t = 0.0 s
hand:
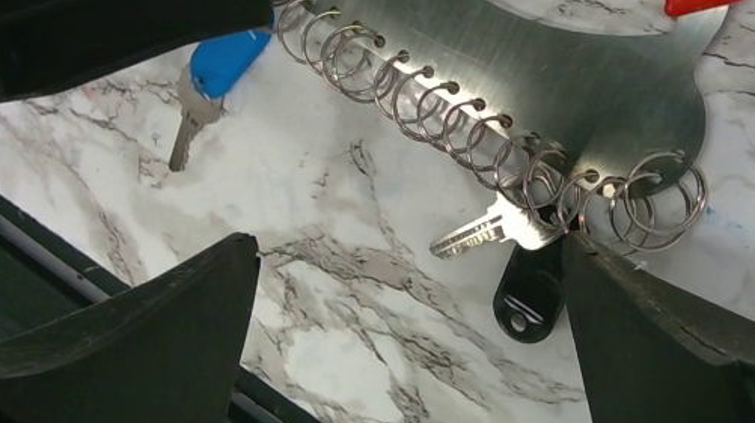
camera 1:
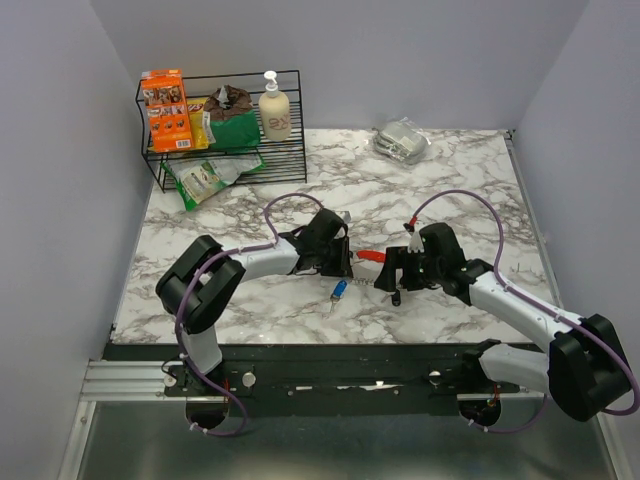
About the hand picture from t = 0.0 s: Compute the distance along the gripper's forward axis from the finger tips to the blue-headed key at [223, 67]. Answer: Roughly 0.096 meters.
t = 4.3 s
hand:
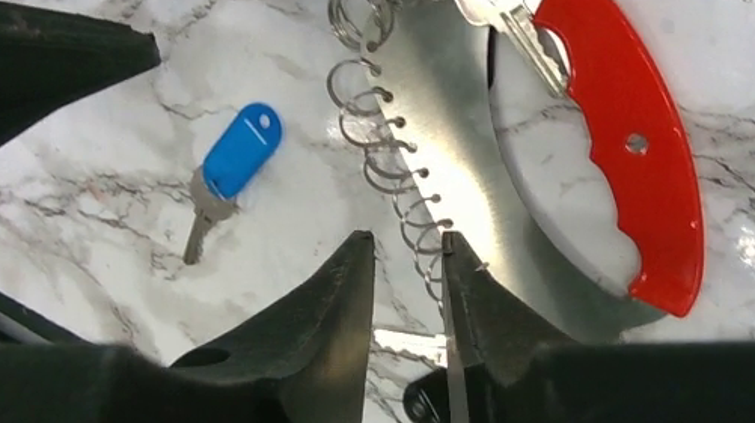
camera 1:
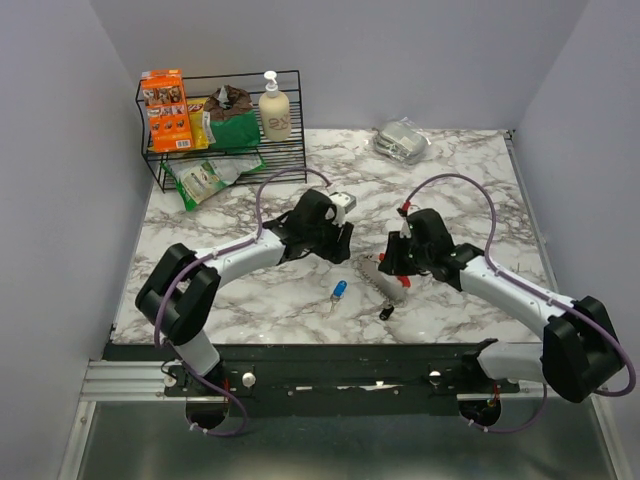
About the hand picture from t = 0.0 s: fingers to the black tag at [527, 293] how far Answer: That's about 0.060 meters.
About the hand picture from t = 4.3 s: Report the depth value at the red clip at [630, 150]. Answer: Somewhere near 0.188 meters.
